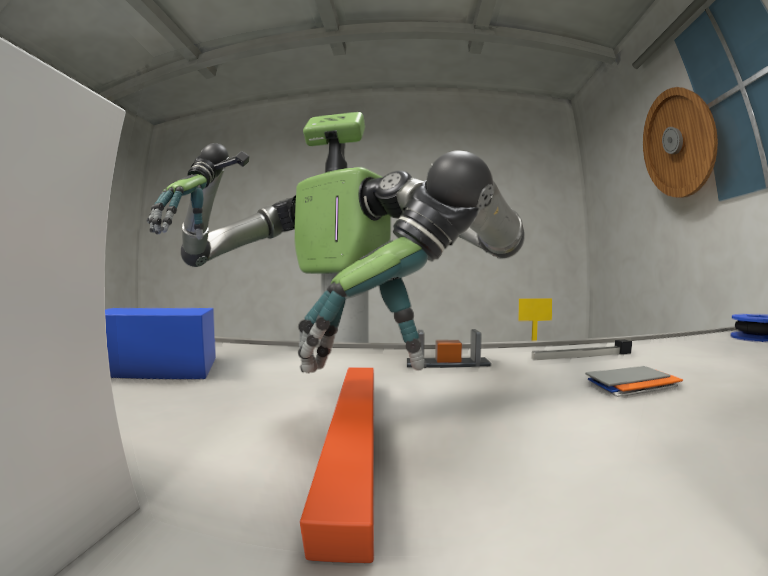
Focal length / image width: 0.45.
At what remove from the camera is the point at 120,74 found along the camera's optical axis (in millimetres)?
3769

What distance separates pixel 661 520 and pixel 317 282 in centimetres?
562.1

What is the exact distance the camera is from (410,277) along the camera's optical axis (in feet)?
18.01

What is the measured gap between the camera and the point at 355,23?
145.92 inches

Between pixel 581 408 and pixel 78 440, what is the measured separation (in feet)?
1.48

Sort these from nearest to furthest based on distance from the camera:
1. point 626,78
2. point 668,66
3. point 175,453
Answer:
point 175,453 → point 668,66 → point 626,78

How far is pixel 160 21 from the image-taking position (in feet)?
9.11

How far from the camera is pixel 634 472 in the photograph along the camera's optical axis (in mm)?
186

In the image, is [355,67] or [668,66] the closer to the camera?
[668,66]

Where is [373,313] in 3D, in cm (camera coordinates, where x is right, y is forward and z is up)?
(-17.0, 553.4, -41.4)

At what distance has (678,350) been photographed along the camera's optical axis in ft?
1.81

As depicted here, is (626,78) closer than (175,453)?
No

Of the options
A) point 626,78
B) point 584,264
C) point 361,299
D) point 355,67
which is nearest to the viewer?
point 361,299

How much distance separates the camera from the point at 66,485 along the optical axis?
97mm

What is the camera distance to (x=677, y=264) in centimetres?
298.6

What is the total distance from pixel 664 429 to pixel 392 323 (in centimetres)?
529.4

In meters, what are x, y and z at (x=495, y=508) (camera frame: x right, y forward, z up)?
(0.072, 0.180, -0.142)

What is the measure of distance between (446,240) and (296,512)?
27.6 centimetres

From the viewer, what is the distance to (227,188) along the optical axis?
570.6 cm

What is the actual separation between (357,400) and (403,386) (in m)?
0.16

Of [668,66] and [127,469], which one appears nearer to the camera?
[127,469]

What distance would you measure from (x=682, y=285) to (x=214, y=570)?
14.806 ft

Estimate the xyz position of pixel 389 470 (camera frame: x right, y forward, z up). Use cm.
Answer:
(0.4, 23.9, -14.1)
